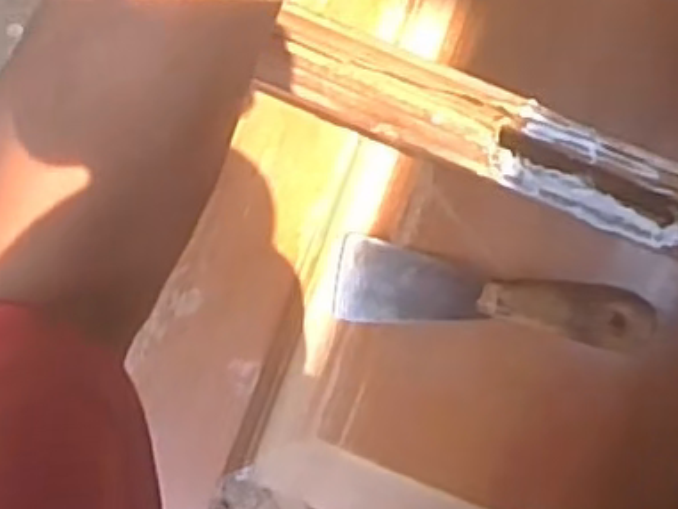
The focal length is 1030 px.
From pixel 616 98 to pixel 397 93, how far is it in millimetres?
179

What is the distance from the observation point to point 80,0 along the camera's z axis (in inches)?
11.78

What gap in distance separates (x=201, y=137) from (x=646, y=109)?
29.7cm

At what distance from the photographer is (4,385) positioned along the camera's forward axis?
0.286 meters

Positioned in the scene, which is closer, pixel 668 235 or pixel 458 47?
pixel 668 235

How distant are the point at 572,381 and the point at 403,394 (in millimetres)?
91

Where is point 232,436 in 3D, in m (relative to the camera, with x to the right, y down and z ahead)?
(-0.059, 0.100, 0.576)

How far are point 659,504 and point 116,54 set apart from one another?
0.384m

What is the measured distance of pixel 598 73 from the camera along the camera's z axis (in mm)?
548

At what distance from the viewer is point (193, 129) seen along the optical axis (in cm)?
33.2

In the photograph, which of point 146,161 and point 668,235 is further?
point 668,235

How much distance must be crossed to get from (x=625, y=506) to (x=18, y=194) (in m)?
0.373

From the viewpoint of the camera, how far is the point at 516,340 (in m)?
0.540

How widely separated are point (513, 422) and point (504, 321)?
5.5 cm

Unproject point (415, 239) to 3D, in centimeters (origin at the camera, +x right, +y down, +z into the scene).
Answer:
(4.2, -0.8, 55.8)

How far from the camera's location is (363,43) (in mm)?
420

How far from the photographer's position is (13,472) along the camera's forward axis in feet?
0.913

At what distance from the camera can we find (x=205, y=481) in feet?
1.922

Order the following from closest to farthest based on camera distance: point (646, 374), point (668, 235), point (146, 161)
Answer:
point (146, 161), point (668, 235), point (646, 374)

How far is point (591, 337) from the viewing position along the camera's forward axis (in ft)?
1.742

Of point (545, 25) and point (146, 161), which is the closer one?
point (146, 161)

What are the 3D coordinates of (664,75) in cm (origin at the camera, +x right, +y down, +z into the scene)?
(17.4, -9.6, 54.3)

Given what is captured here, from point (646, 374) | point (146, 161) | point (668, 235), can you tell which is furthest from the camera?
point (646, 374)
